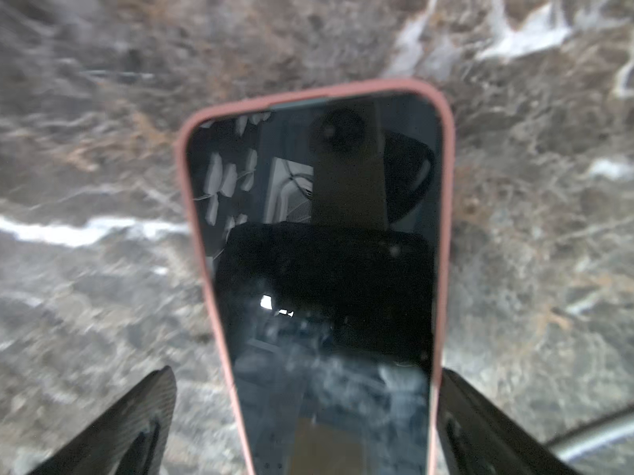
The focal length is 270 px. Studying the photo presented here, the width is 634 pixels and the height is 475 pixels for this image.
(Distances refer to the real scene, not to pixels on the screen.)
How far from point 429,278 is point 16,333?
0.176 metres

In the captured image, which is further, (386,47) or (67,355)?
(67,355)

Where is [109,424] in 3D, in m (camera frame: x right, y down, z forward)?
(-0.053, 0.045, 0.066)

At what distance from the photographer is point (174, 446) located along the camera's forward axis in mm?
129

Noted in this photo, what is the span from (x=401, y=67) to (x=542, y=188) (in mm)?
52

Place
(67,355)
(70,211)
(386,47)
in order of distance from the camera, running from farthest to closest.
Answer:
(67,355) > (70,211) > (386,47)

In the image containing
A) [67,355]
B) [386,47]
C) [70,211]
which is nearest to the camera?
[386,47]

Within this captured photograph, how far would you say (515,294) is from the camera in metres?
0.092

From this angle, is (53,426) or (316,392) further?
(53,426)

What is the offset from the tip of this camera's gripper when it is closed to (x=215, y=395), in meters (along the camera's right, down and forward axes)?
(-0.039, 0.017, 0.019)

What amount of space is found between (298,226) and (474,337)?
72 millimetres

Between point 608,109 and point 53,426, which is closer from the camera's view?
point 608,109

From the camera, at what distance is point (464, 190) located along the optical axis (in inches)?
3.23

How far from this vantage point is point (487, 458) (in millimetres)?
74

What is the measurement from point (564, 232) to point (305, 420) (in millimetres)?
111

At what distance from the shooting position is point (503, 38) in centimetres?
7.0

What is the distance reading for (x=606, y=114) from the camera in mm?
74

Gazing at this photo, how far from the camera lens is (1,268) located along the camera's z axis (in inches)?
4.00

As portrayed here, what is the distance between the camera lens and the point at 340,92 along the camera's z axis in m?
0.074

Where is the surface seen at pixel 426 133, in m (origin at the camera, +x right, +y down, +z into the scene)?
(0.030, -0.028, 0.076)

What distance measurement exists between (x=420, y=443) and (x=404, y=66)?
0.414 ft

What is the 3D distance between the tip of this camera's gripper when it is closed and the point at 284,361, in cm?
1.0

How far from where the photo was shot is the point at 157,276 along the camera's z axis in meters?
0.098

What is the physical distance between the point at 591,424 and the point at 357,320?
95mm

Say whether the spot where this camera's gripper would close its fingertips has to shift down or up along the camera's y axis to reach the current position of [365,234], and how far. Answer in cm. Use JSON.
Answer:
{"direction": "up", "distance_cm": 4.9}

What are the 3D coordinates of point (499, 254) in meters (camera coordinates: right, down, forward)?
(0.057, 0.005, 0.087)

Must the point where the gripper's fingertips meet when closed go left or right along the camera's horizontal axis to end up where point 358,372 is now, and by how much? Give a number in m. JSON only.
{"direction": "right", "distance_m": 0.021}
